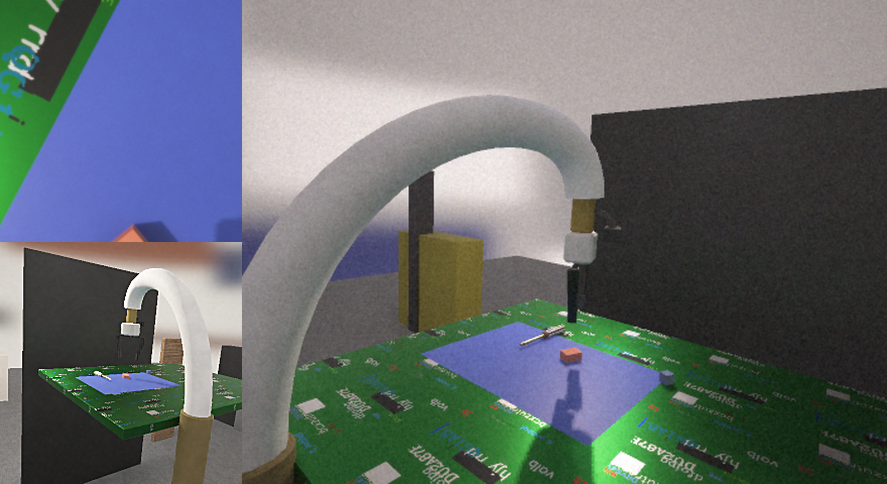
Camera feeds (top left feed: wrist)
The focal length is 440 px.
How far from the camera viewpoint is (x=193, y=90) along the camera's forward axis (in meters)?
0.237

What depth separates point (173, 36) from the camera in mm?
239

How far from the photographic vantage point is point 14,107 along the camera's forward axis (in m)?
0.241

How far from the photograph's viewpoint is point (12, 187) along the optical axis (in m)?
0.238

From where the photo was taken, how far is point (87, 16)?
242 millimetres

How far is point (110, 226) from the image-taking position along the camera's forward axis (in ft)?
0.768

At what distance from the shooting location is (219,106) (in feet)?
0.773

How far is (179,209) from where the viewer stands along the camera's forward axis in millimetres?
233
